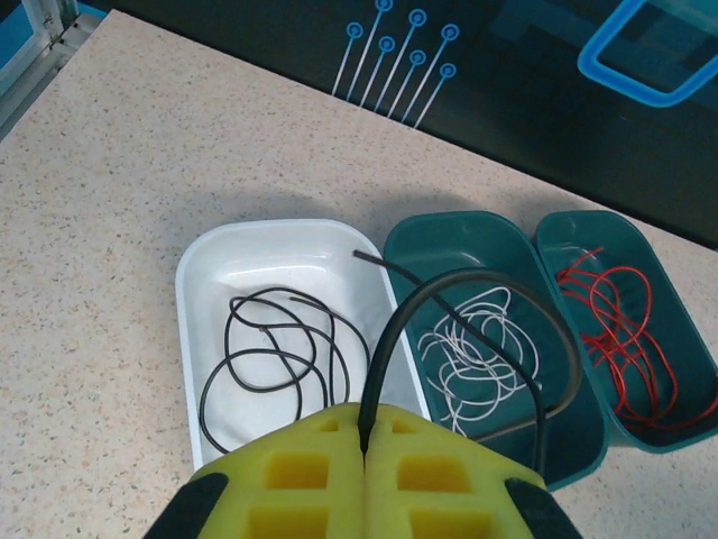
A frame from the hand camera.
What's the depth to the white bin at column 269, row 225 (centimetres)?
About 34.8 centimetres

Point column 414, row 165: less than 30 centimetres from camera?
No

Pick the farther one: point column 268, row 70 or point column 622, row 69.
Point column 268, row 70

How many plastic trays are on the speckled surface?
Three trays.

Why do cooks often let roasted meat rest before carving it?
Resting helps the meat keep more of its juices when it is cut.

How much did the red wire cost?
Can't tell from the photo.

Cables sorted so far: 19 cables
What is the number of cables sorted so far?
So far, 19 cables have been sorted.

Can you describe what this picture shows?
A yellow gripper holds a dark cable above a speckled tabletop, where white and green trays contain black, white and red wires.

